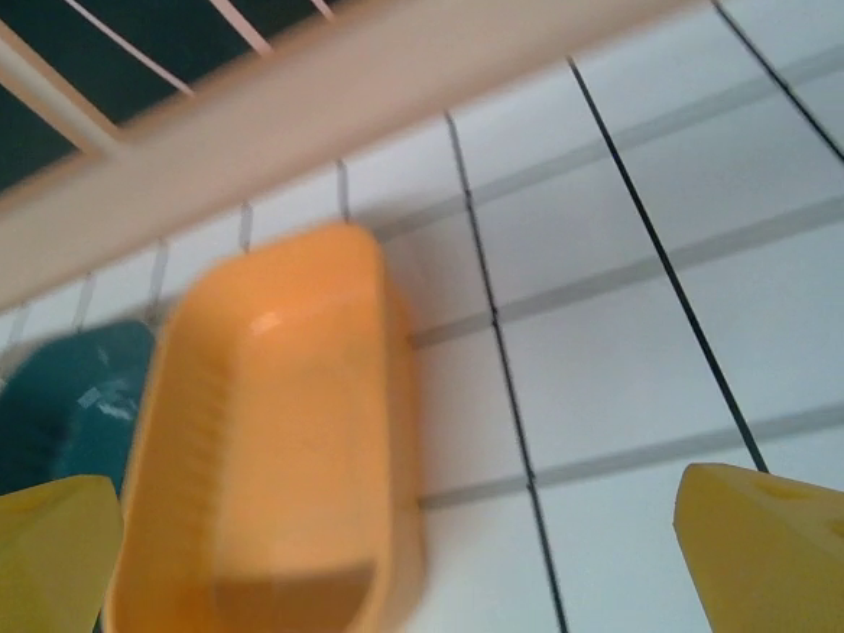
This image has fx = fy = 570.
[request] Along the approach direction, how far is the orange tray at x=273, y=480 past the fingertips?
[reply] Around 196 millimeters forward.
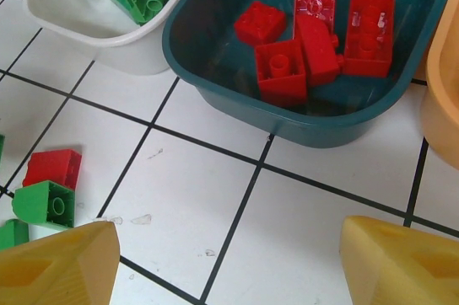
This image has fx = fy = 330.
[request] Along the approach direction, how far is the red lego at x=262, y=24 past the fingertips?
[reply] Around 214 millimeters forward.
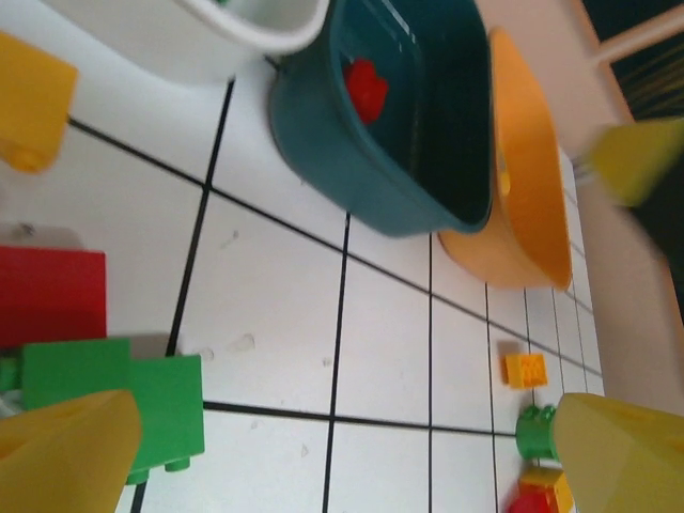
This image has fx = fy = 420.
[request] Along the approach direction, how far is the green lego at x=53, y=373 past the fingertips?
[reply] Around 24 millimeters forward.
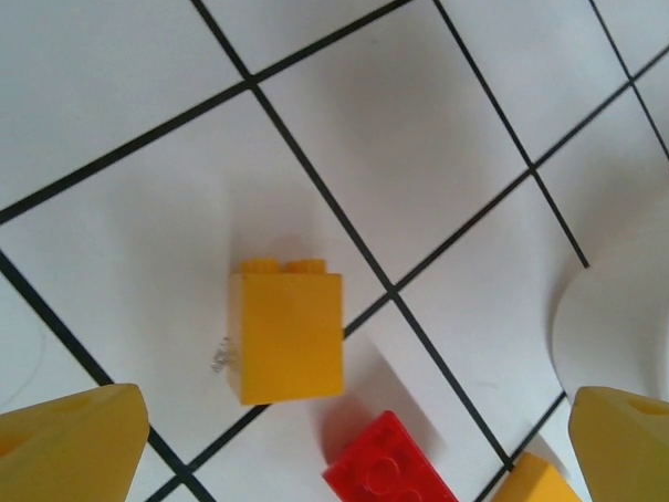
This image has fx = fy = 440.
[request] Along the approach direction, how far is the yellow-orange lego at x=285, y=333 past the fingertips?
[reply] Around 39 millimeters forward.
